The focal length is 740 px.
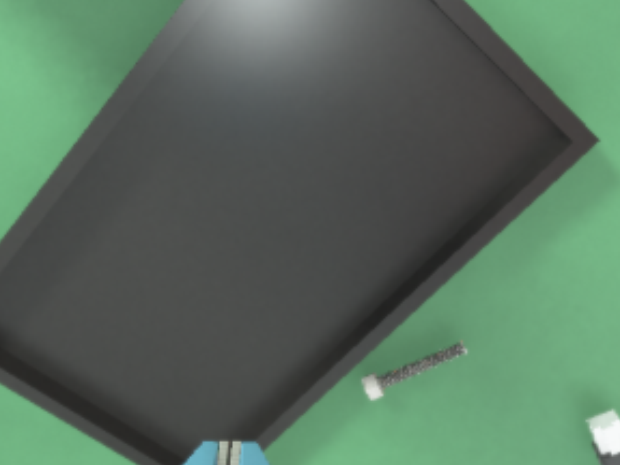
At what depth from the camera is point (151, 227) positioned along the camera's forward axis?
0.855 feet

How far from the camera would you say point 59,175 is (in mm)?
240

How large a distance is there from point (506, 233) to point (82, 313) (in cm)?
16.1

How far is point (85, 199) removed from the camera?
255 mm

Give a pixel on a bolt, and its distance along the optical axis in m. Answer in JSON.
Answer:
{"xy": [407, 371], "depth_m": 0.288}

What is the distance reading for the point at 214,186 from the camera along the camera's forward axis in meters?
0.26

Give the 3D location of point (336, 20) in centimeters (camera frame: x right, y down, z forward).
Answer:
(0.8, -6.6, 23.5)

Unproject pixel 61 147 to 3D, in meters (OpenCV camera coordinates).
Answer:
(-0.085, -0.029, 0.250)

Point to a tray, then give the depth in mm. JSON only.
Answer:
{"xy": [263, 192], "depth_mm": 258}

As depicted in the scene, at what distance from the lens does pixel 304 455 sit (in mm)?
311

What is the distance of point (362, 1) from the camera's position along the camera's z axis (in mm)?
233

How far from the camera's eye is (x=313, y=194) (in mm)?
259

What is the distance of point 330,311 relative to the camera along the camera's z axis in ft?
0.92

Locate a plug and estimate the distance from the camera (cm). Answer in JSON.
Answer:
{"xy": [614, 448], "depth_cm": 30.3}
